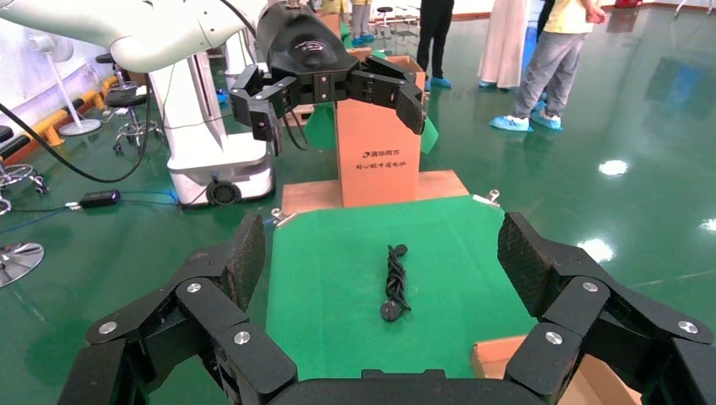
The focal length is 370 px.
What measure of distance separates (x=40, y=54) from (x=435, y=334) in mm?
3999

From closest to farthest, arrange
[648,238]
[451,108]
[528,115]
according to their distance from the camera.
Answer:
[648,238] < [528,115] < [451,108]

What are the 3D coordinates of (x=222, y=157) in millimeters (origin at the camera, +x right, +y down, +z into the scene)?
(-797, -284, 2123)

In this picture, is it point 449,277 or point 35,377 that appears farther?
point 35,377

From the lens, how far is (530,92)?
2702mm

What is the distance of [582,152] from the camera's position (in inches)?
101.57

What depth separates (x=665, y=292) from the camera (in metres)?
1.54

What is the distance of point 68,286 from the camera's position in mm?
1735

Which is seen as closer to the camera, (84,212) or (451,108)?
(84,212)

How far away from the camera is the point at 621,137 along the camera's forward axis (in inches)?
108.46

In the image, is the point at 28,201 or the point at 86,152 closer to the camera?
the point at 28,201

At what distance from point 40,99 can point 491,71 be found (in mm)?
4079

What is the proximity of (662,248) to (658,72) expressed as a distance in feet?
10.73

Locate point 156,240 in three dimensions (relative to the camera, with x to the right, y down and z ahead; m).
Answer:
(-1.115, 0.188, 2.003)

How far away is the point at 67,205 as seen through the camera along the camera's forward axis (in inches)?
90.56

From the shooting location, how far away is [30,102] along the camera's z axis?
2.94 meters

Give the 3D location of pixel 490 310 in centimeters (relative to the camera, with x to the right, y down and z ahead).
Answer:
(25.0, 20.1, 70.7)

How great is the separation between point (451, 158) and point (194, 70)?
1.68 metres

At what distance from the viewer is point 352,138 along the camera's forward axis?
68.53 inches

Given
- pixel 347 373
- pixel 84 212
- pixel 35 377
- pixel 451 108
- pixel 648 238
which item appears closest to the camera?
pixel 347 373

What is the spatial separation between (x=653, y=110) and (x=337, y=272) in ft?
11.83

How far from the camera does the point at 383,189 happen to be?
6.309ft

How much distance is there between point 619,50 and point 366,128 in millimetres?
4788
